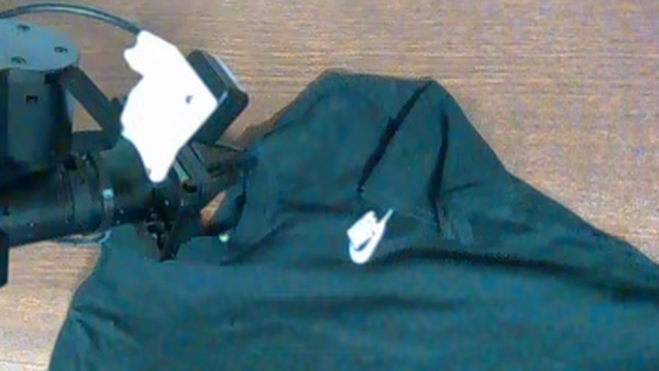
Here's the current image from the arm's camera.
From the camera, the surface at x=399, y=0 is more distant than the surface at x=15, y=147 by 22.2 centimeters.
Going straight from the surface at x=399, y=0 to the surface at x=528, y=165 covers 16.6 centimeters.
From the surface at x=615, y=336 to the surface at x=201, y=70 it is 32.4 centimeters.
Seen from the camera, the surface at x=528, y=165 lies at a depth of 46.6 centimeters.
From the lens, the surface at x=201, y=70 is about 35.0 centimeters away.
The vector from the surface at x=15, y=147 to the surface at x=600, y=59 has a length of 40.9 centimeters.
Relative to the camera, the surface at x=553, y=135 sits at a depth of 47.0 centimeters.
